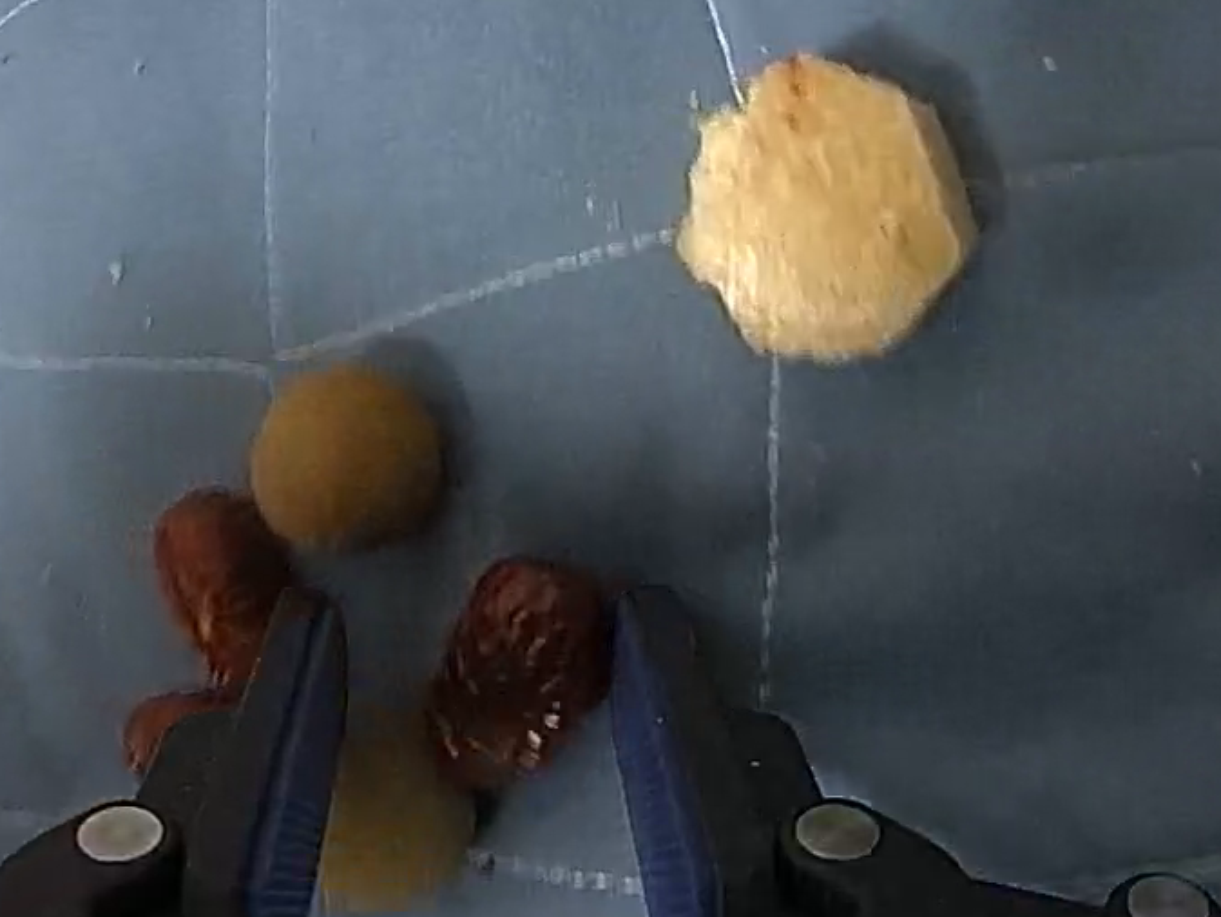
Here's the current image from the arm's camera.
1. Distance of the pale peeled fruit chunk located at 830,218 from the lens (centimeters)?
approx. 9.6 cm
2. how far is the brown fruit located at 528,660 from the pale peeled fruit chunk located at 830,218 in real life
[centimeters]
approx. 5.4 cm
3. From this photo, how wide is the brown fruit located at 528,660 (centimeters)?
approx. 1.7 cm
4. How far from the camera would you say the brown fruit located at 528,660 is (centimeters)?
approx. 11.2 cm
